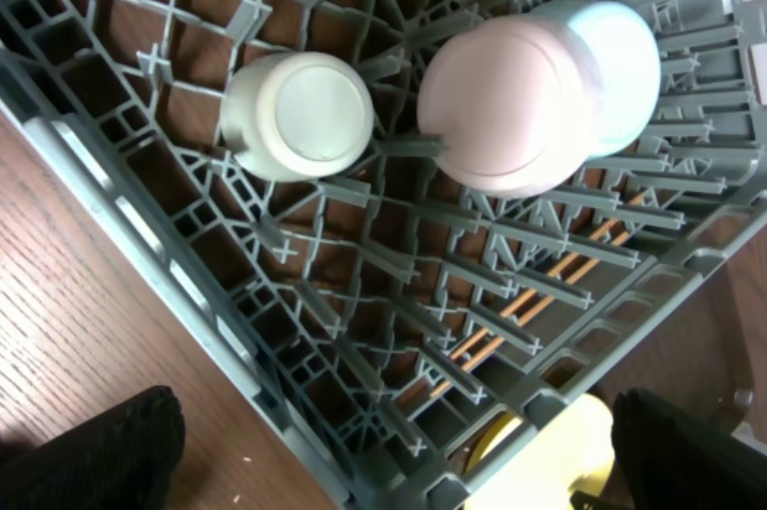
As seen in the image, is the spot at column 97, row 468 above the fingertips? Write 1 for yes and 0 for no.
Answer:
0.
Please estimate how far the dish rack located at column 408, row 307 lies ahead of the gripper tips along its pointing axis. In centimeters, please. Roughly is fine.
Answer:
Still 24 cm.
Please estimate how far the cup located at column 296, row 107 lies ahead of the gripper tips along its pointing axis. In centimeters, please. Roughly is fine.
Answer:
Still 16 cm.
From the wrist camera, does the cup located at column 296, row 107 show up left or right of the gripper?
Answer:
My answer: left.
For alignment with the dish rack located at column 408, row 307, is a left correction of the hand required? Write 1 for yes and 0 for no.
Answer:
0
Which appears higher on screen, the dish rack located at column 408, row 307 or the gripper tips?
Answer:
In the picture, the dish rack located at column 408, row 307 appears higher than the gripper tips.
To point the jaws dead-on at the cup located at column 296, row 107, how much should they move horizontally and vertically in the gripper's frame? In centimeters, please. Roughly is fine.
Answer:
It's 4 cm left and 3 cm up.
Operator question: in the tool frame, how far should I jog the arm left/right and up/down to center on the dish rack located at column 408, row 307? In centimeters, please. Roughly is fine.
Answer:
Go 1 cm right and 13 cm down.
